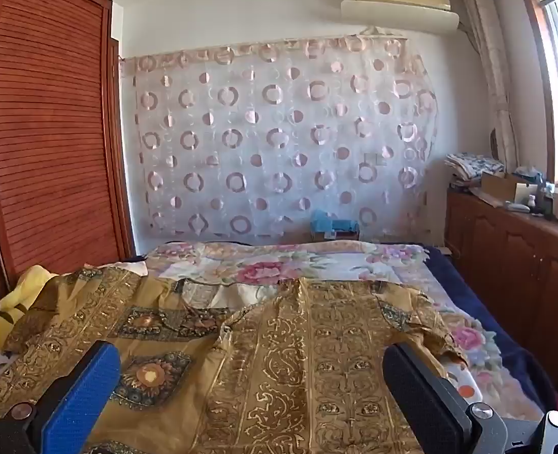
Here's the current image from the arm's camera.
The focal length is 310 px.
Which of point (30, 154) and point (389, 194) is at the greater distance from the camera? Format: JSON
=> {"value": "point (389, 194)"}
Which of point (84, 312) and point (210, 7) is at the greater distance from the camera? Format: JSON
=> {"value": "point (210, 7)"}
Which of point (193, 411) and point (312, 153) is at the greater distance from the camera? Format: JSON
=> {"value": "point (312, 153)"}
How far does point (389, 194) sit from point (30, 154), in cm? Format: JSON
=> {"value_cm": 207.6}
Estimate depth: point (69, 26). (in cm) Format: JSON
=> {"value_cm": 97.0}
